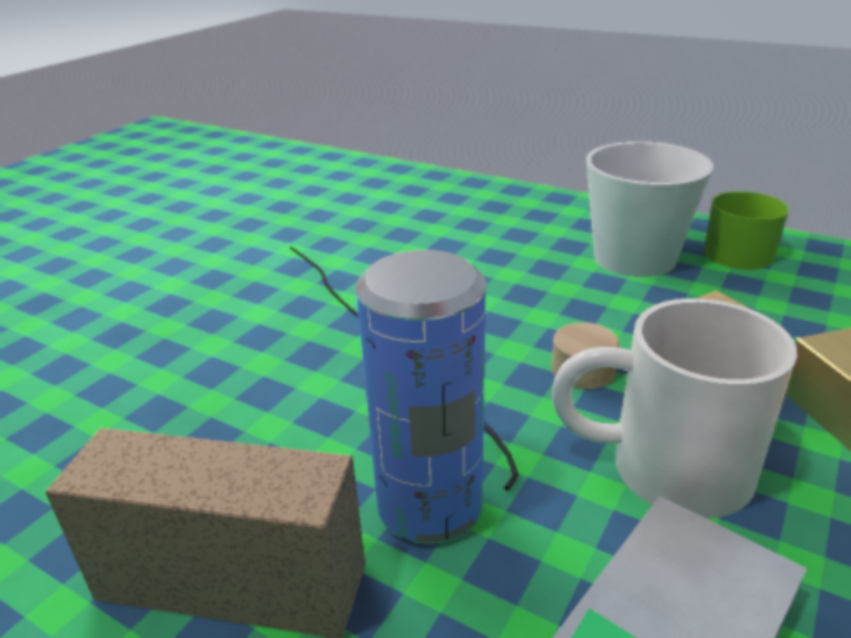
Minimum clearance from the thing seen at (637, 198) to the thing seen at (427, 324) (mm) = 239
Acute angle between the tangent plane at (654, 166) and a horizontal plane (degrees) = 80
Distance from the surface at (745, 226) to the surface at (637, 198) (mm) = 98
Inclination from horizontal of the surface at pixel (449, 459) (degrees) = 90
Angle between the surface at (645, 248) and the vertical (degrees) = 10
